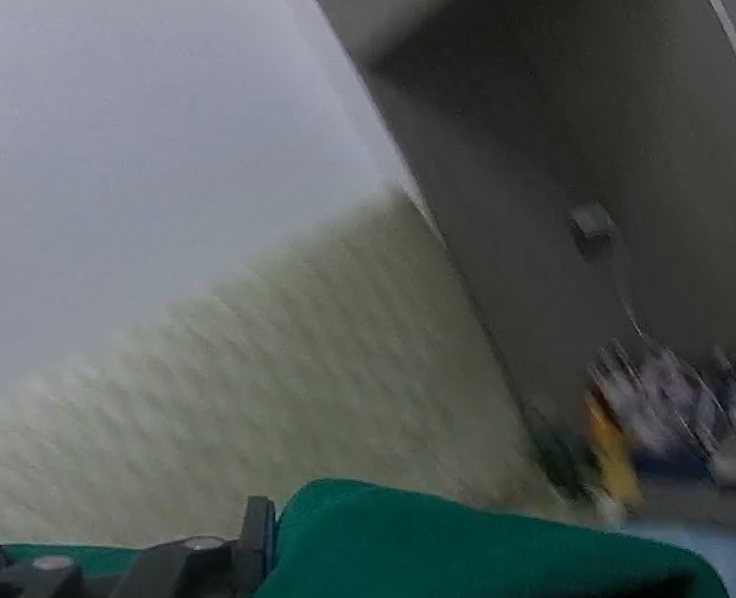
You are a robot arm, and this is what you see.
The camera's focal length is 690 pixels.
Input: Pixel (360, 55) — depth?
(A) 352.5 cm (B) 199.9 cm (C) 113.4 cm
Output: (C) 113.4 cm
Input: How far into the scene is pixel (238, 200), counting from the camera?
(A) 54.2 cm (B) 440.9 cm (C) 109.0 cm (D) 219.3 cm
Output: (C) 109.0 cm
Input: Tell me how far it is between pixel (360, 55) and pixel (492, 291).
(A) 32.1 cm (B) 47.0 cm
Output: (B) 47.0 cm
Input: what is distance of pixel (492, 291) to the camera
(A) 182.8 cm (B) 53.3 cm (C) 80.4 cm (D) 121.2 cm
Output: (D) 121.2 cm
